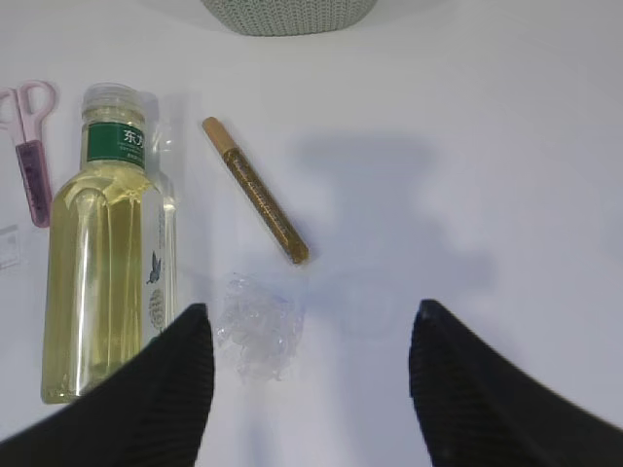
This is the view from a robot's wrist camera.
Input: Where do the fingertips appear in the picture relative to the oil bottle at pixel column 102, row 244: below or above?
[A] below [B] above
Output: [A]
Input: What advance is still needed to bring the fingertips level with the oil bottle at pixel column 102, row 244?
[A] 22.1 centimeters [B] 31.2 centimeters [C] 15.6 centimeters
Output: [C]
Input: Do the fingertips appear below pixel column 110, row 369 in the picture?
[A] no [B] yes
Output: [A]
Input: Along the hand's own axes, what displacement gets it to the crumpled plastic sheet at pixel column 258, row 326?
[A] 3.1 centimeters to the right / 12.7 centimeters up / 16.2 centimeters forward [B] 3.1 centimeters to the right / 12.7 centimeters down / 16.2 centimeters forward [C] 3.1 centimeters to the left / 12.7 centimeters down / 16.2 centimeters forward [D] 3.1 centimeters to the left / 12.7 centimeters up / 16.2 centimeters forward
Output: [C]
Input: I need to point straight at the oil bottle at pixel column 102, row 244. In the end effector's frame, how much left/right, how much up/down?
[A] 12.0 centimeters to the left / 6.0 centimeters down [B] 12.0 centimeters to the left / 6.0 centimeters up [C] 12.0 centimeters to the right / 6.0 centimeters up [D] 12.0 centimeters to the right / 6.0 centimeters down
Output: [A]
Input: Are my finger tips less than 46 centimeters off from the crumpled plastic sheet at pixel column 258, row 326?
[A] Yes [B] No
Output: [A]
